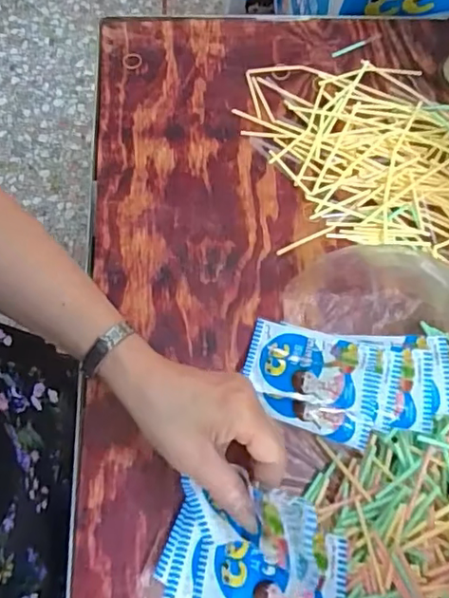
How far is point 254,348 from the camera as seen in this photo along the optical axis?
52.9cm

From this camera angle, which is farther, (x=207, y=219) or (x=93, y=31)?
(x=93, y=31)

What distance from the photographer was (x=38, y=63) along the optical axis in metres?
1.288

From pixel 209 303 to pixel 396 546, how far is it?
0.234 metres

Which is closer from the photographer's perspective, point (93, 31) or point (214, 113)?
point (214, 113)

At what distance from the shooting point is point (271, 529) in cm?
36.9

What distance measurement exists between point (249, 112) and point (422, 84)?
0.203 meters

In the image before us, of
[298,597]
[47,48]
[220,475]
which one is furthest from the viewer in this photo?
[47,48]

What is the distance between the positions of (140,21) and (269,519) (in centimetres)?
54.4

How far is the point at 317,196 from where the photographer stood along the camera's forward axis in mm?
577

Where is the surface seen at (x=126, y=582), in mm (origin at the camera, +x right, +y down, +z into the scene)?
(-82, 216, 481)

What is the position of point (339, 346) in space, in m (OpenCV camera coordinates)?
(0.097, 0.035, 0.517)

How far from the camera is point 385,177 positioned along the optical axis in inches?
23.00

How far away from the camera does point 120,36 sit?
0.613m

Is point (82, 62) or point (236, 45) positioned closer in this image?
point (236, 45)

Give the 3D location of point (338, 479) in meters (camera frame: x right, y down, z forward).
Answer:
(0.090, 0.142, 0.517)

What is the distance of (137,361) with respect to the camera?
38.1cm

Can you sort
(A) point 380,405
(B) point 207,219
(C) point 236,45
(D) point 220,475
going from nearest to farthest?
(D) point 220,475 < (A) point 380,405 < (B) point 207,219 < (C) point 236,45

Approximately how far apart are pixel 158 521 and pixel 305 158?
1.216ft

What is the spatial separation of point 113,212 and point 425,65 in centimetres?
40.3

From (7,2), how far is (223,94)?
1104mm

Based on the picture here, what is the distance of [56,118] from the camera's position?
1.255 meters

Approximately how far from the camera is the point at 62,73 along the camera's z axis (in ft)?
4.253
